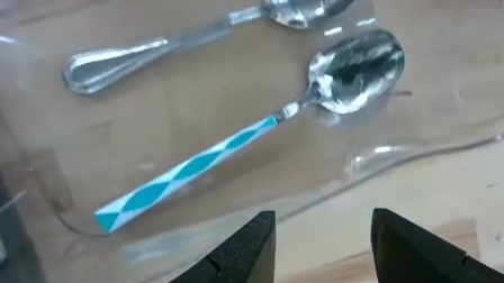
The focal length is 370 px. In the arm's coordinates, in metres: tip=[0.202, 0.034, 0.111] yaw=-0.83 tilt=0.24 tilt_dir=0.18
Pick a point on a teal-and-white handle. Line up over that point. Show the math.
Teal-and-white handle: at (264, 129)
Spot straight below the gripper: (282, 162)
Offset right in the picture ≈ -0.012 m
Offset up in the picture ≈ 0.023 m
Picture right, in the arm's axes = (cos(yaw), sin(yaw)) = (cos(-0.83), sin(-0.83)) = (0.675, -0.738)
Picture up, in the arm's axes = (-sin(yaw), cos(yaw)) = (0.738, 0.675)
Move = offset right · picture right + offset up · picture up = -0.012 · (0.675, -0.738) + 0.023 · (0.738, 0.675) = (0.009, 0.024) m
Target = tip + move = (0.202, 0.034) + (0.009, 0.024) = (0.211, 0.058) m
Distance to move = √(0.009² + 0.024²) = 0.026 m
Lined up already (within 0.02 m)? 0.026 ≥ 0.02, so no
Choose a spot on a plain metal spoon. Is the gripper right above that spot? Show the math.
Plain metal spoon: at (219, 23)
Spot straight below the gripper: (282, 162)
Offset right in the picture ≈ -0.037 m
Offset up in the picture ≈ 0.085 m
Picture right, in the arm's axes = (cos(yaw), sin(yaw)) = (cos(-0.83), sin(-0.83)) = (0.675, -0.738)
Picture up, in the arm's axes = (-sin(yaw), cos(yaw)) = (0.738, 0.675)
Move = offset right · picture right + offset up · picture up = -0.037 · (0.675, -0.738) + 0.085 · (0.738, 0.675) = (0.038, 0.085) m
Target = tip + move = (0.202, 0.034) + (0.038, 0.085) = (0.240, 0.119) m
Distance to move = √(0.038² + 0.085²) = 0.093 m
Lined up (within 0.02 m)? 0.093 ≥ 0.02, so no
